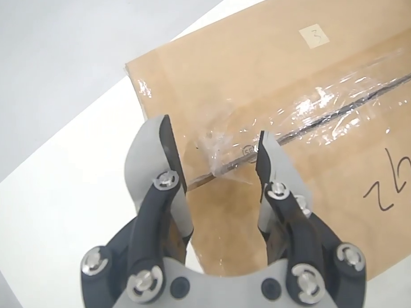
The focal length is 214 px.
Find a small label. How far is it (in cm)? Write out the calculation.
Position in the image: (315, 36)
Endpoints: (307, 26), (320, 45)
Size in pixels = sqrt((320 - 307)^2 + (45 - 26)^2) = 23 px
Real size: about 2.0 cm
Depth = focal length * real size / size in pixels = 214 * 2.0 / 23 = 18.6 cm
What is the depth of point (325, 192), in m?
0.15
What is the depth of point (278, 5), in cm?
18.4
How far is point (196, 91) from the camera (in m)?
0.17
